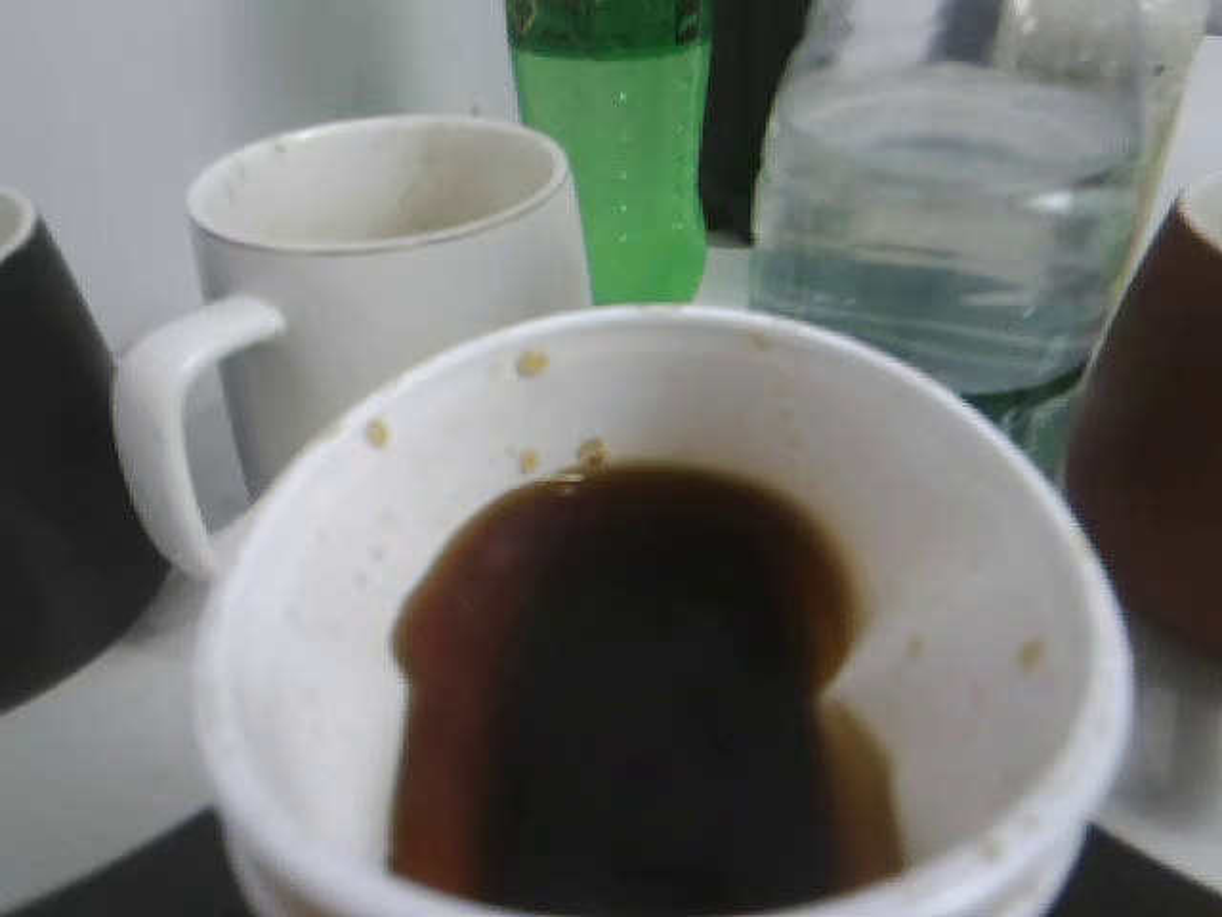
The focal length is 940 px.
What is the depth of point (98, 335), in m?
0.204
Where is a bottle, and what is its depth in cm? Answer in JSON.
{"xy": [948, 191], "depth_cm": 13.6}
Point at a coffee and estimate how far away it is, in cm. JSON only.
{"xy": [621, 644], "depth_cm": 11.1}
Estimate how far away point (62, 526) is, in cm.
18.8
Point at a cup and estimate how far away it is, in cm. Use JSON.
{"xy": [363, 247], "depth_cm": 17.2}
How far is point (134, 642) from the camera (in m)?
0.206
